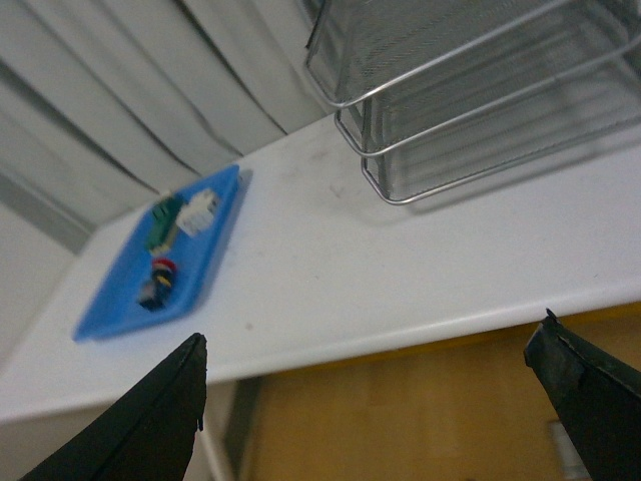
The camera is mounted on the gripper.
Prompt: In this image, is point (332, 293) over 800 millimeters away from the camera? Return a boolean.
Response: false

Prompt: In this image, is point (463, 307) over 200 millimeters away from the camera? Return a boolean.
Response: true

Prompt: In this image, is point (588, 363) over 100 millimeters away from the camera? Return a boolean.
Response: false

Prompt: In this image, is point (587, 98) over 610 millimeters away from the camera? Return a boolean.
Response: false

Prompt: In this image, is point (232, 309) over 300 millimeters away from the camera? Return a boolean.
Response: true

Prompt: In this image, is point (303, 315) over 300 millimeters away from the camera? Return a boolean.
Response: true

